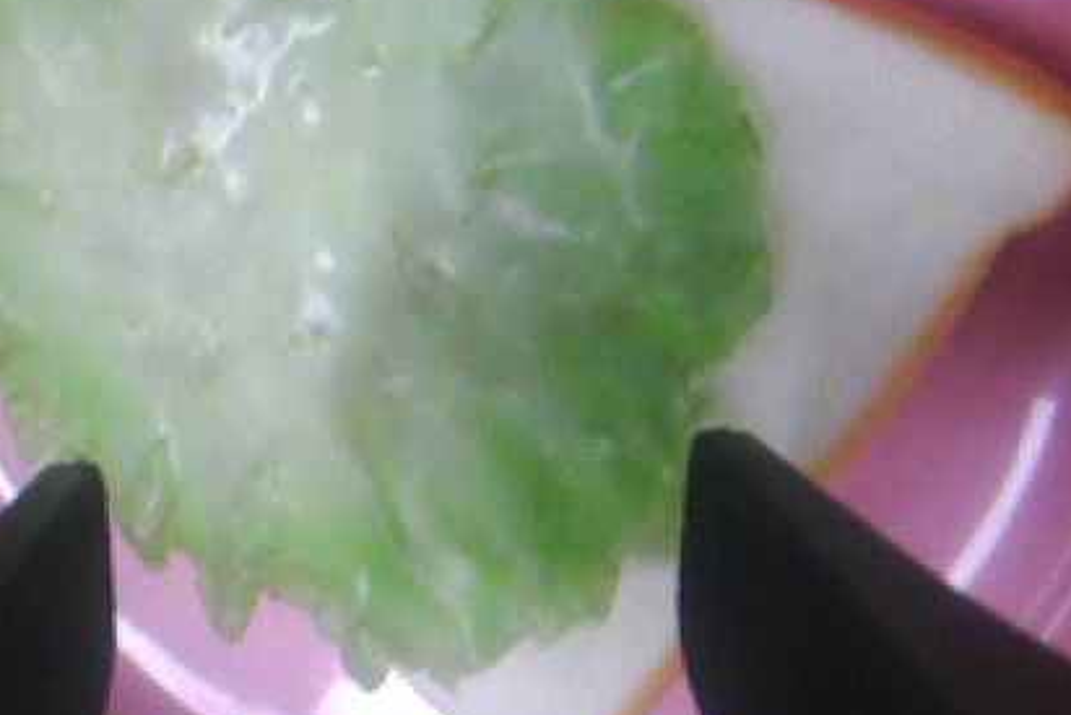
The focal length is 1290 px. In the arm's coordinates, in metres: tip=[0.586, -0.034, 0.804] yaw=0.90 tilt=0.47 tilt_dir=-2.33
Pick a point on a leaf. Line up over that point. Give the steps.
Leaf: pixel (323, 175)
Going straight down, the gripper lands at: (497, 397)
Error right in the image ≈ -0.024 m
Error up in the image ≈ 0.023 m
Image right, in the arm's axes = (cos(yaw), sin(yaw)) = (cos(0.90), sin(0.90)) = (0.622, 0.783)
Image up, in the arm's axes = (-sin(yaw), cos(yaw)) = (-0.783, 0.622)
Move = error right × image right + error up × image up = -0.024 × (0.622, 0.783) + 0.023 × (-0.783, 0.622) = (-0.033, -0.004) m
New position = tip + move = (0.586, -0.034) + (-0.033, -0.004) = (0.553, -0.038) m
Distance to move = √((-0.033)² + (-0.004)²) = 0.033 m
Lined up before the move (within 0.02 m)? 0.033 ≥ 0.02, so no
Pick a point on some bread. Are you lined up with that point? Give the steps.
Bread: pixel (892, 162)
Going straight down, the gripper lands at: (497, 397)
Error right in the image ≈ 0.038 m
Error up in the image ≈ 0.031 m
Image right, in the arm's axes = (cos(yaw), sin(yaw)) = (cos(0.90), sin(0.90)) = (0.622, 0.783)
Image up, in the arm's axes = (-sin(yaw), cos(yaw)) = (-0.783, 0.622)
Move = error right × image right + error up × image up = 0.038 × (0.622, 0.783) + 0.031 × (-0.783, 0.622) = (-0.001, 0.049) m
New position = tip + move = (0.586, -0.034) + (-0.001, 0.049) = (0.585, 0.015) m
Distance to move = √((-0.001)² + 0.049²) = 0.049 m
Lined up (within 0.02 m)? 0.049 ≥ 0.02, so no
